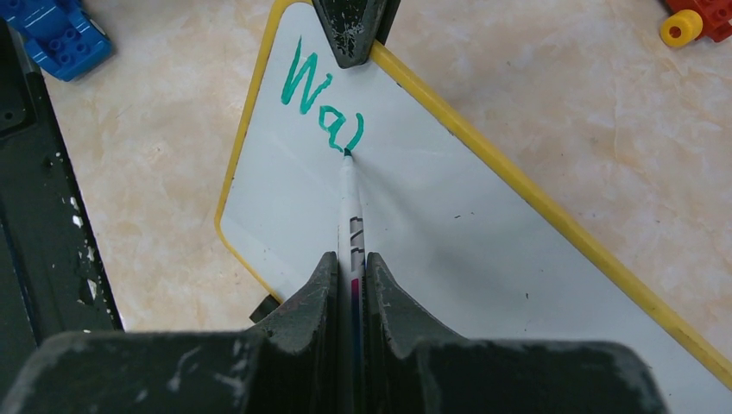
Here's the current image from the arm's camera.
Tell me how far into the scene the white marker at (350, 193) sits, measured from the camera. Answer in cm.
The distance between the lens and the white marker at (350, 193) is 15.6 cm.
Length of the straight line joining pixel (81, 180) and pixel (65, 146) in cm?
Going straight from pixel (81, 180) to pixel (65, 146) covers 3.7 cm.
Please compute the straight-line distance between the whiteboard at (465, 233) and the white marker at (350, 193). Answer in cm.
The real-world distance between the whiteboard at (465, 233) and the white marker at (350, 193) is approximately 5.2 cm.
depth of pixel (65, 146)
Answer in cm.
From the viewpoint of this photo, pixel (65, 146) is 33.3 cm away.
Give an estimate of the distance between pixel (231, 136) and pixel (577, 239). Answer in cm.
Measured point to point, pixel (231, 136) and pixel (577, 239) are 28.7 cm apart.
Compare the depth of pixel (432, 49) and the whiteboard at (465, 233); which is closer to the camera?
Between pixel (432, 49) and the whiteboard at (465, 233), the one more in the foreground is the whiteboard at (465, 233).
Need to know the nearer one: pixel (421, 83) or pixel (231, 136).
When pixel (421, 83) and pixel (231, 136) are compared by distance to the camera, the closer is pixel (421, 83).
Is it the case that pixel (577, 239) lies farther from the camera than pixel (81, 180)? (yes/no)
no
